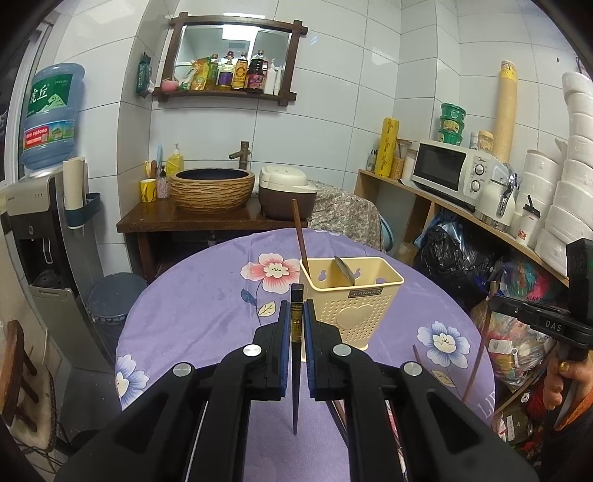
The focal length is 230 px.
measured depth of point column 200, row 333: 34.4 centimeters
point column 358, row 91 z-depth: 113.3 centimeters
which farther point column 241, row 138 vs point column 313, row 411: Point column 241, row 138
